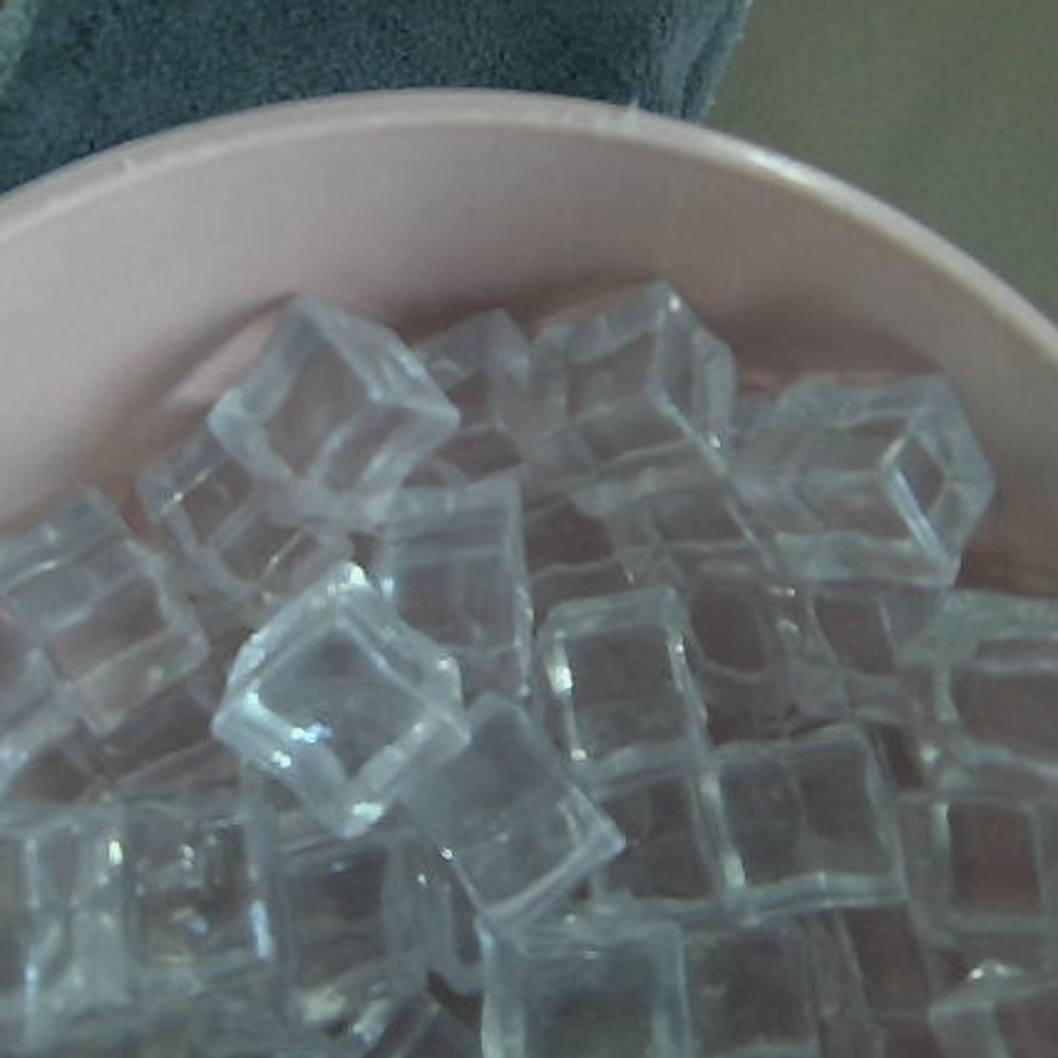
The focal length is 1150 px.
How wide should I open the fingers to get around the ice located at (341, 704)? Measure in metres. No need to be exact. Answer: About 0.03 m
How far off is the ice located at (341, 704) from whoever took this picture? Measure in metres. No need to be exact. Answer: About 0.16 m
